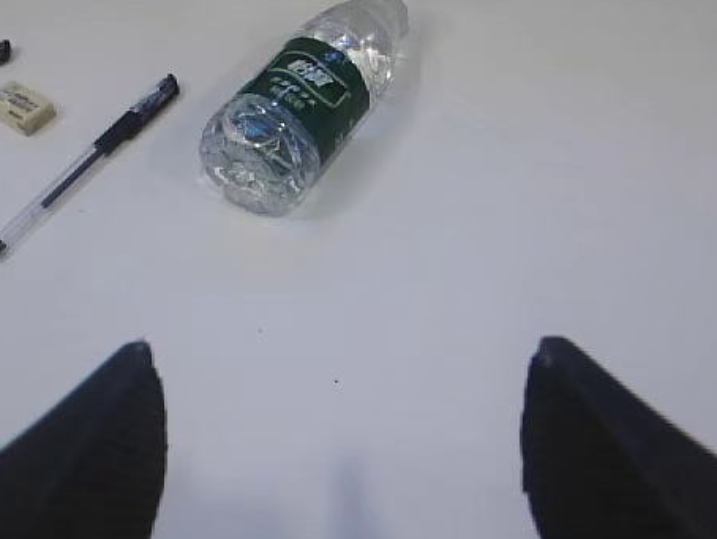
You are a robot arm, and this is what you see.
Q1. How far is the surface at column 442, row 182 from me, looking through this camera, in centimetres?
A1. ~43.3 cm.

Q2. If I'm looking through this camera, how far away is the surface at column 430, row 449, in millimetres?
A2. ~348 mm.

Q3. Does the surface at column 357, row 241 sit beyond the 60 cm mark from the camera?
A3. No.

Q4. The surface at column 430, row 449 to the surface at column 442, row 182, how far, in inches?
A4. ~6.1 in.

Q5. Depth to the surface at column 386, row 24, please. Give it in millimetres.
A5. ~446 mm.

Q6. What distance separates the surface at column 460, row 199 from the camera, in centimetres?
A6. ~42.7 cm.

